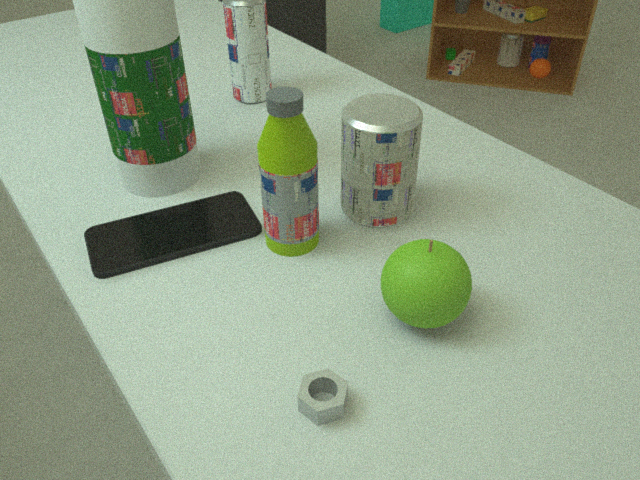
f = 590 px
(1) If you measured straight from the spot at 342,265 to the can located at 379,158 with a ruler, what would you get (centimetres)?
Solution: 10.1 cm
(2) If you measured straight from the nut located at 318,386 to the phone located at 169,234 with a ruler, what would you get (centimetres)?
Solution: 22.7 cm
(3) If you measured straight from the spot at 403,196 to the bottle located at 288,175 with a ruler, what would you get (centimetres)?
Solution: 12.6 cm
(4) If you measured straight from the spot at 601,327 to the spot at 214,147 with a ruler, what would you get (centimetres)?
Solution: 45.9 cm
(5) If you measured straight from the spot at 305,401 to the spot at 195,82 with a ruler, what would you get (centimetres)?
Solution: 59.1 cm
(6) Who is nearer to the camera, the nut located at 318,386 or the can located at 379,158?
Solution: the nut
